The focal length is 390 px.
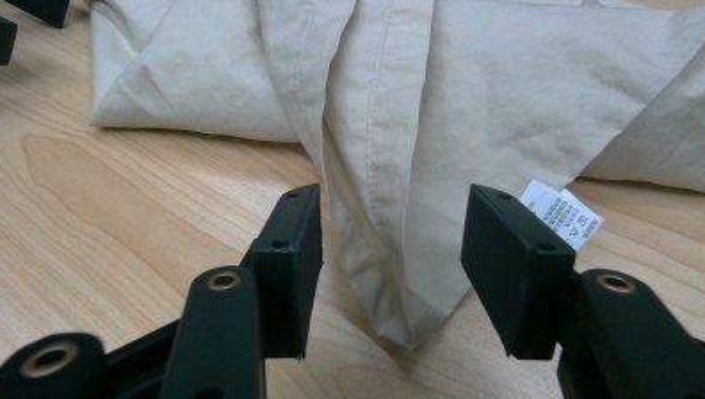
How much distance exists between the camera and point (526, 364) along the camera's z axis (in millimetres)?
118

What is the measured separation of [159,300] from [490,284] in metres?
0.10

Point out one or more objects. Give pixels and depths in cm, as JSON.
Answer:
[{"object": "garment", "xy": [397, 253], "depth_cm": 11.2}]

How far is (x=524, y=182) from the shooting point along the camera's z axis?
135 mm

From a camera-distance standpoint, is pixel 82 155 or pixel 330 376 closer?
pixel 330 376

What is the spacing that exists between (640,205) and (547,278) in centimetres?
11.2

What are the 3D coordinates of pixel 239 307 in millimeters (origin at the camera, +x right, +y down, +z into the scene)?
(-18, 17, 61)

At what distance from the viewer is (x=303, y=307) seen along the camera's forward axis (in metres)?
0.08

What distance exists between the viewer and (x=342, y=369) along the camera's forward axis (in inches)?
4.58

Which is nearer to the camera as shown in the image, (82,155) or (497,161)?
(497,161)

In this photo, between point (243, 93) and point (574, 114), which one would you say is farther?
point (243, 93)

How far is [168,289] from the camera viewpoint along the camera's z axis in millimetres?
130

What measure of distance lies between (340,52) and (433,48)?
0.129 ft

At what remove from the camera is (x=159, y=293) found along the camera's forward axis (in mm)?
130

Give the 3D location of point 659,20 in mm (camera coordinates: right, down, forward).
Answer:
(107, -62, 133)

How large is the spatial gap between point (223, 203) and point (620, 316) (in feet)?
0.43

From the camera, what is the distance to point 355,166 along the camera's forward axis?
0.391 ft

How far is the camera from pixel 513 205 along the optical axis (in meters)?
0.09
